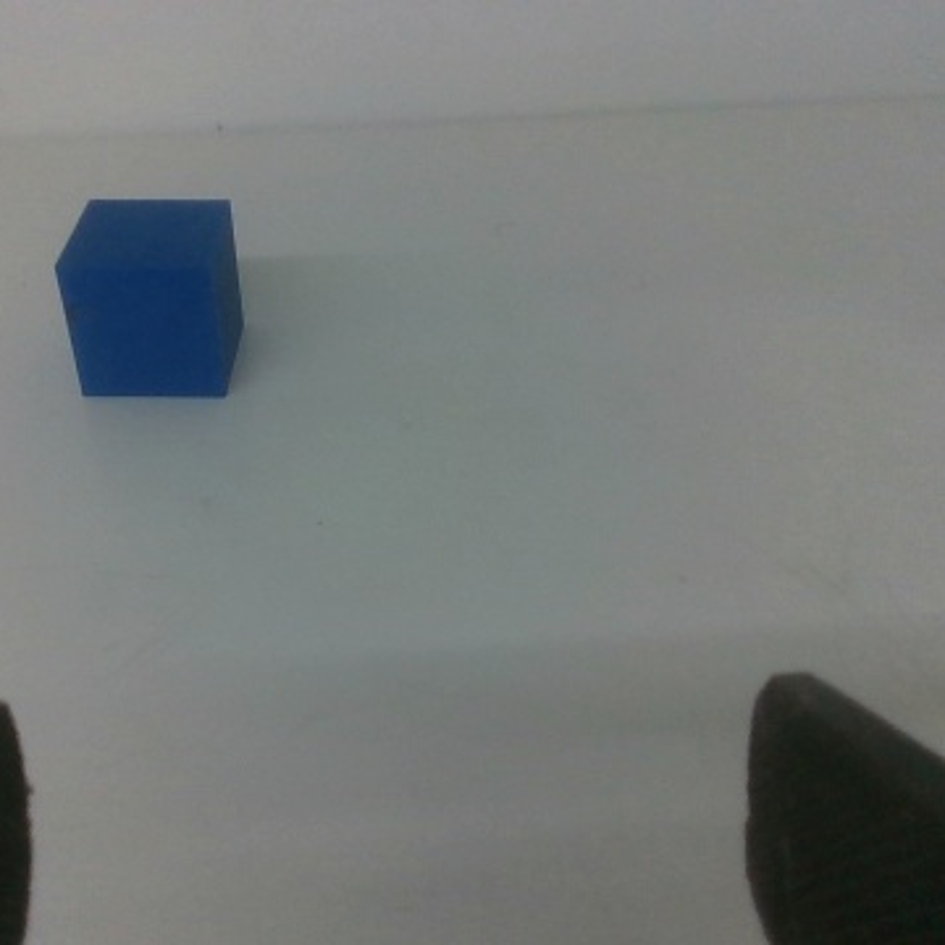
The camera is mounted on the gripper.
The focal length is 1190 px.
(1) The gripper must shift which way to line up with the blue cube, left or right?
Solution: Looks like left.
